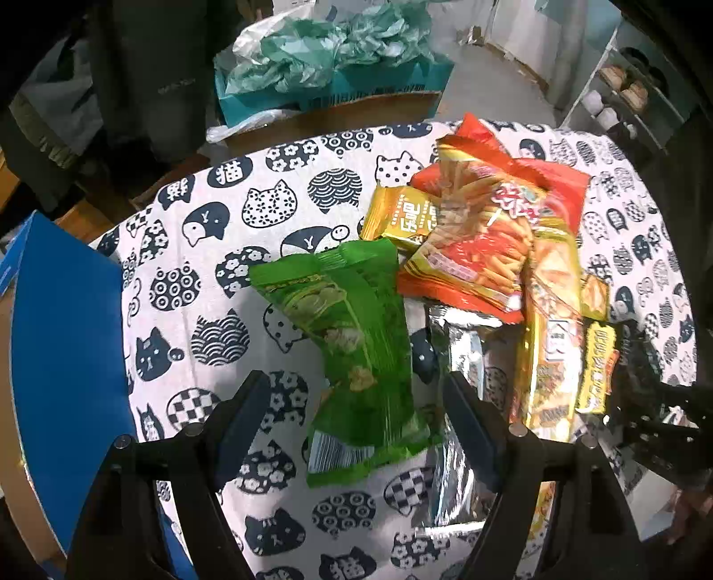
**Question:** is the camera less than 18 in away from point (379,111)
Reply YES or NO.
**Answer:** YES

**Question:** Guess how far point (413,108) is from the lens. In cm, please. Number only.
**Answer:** 36.2

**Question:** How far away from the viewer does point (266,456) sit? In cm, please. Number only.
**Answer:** 14.3

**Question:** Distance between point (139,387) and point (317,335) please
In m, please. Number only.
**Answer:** 0.145

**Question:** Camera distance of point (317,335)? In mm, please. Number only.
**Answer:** 119

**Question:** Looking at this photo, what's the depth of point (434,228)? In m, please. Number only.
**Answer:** 0.148

